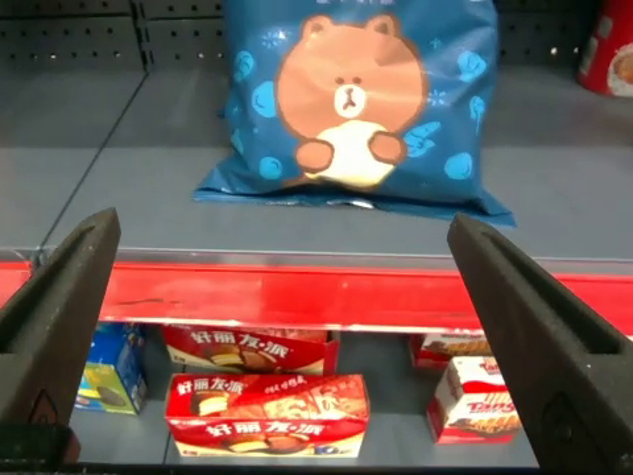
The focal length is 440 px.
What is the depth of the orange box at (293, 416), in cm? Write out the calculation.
True size ≈ 24.3 cm
Opposite edges: (165, 416), (368, 416)
Size in pixels = 368 − 165 = 203 px
Depth = focal length × true size ÷ size in pixels = 440 × 24.3 ÷ 203 = 52.7 cm
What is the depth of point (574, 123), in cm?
37.1
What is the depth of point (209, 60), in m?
0.472
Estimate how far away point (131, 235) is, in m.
0.281
